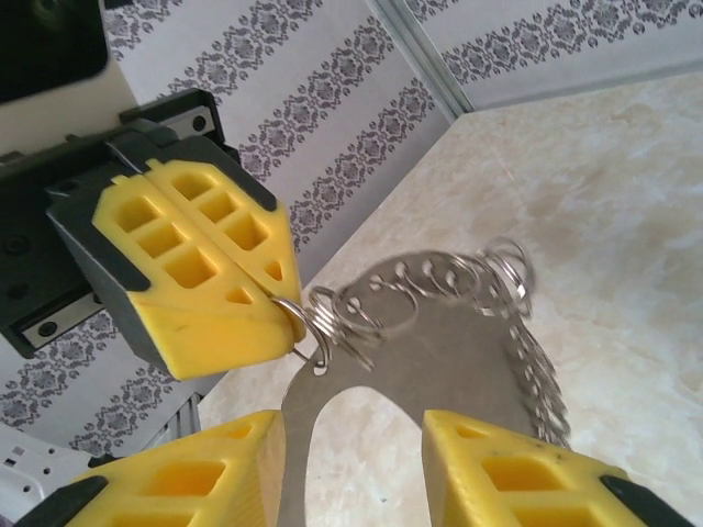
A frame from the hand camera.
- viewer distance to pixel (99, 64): 0.123 m
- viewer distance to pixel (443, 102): 0.838 m
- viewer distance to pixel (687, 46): 0.477 m
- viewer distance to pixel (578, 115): 0.542 m
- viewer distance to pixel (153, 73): 0.646 m
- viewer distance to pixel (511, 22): 0.621 m
